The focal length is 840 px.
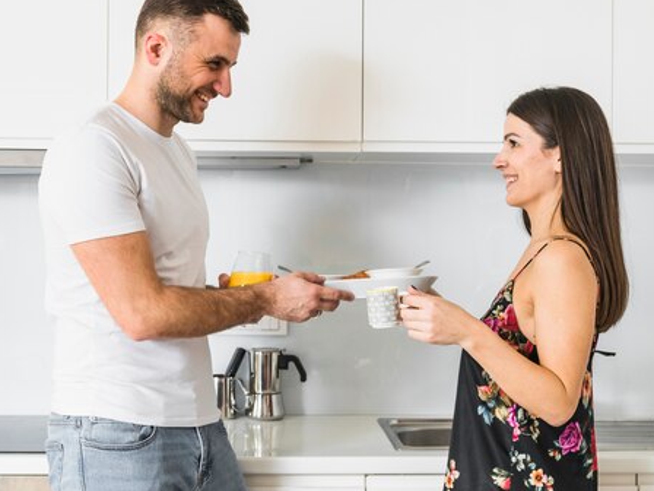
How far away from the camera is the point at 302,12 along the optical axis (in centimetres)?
201

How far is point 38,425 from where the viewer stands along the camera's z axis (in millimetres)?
2137

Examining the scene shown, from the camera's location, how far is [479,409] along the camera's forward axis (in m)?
1.46

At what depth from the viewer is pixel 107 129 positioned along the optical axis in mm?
1443

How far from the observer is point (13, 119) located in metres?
1.99

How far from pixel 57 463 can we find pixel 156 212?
0.47 meters

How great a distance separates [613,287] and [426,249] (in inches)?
37.5

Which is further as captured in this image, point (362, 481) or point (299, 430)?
point (299, 430)

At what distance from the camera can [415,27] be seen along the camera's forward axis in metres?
2.02

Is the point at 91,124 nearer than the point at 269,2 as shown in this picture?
Yes

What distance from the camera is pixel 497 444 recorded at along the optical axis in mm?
1436

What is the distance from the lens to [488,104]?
6.62ft

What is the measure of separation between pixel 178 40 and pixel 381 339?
3.65ft

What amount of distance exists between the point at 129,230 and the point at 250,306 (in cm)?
28

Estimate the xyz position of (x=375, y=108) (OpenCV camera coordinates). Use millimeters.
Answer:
(117, -326, 2018)

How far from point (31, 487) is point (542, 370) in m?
1.09

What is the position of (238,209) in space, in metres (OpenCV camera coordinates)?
(-0.25, -0.10, 2.35)

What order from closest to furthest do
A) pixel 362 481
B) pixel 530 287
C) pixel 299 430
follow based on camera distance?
pixel 530 287, pixel 362 481, pixel 299 430

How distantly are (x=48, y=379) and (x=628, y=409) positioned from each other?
5.33 feet

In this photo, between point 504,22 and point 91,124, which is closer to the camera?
point 91,124

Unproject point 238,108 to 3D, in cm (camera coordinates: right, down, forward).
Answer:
(-21, -32, 200)

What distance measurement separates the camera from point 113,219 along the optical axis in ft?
4.47

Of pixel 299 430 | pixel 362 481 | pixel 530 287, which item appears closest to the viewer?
pixel 530 287
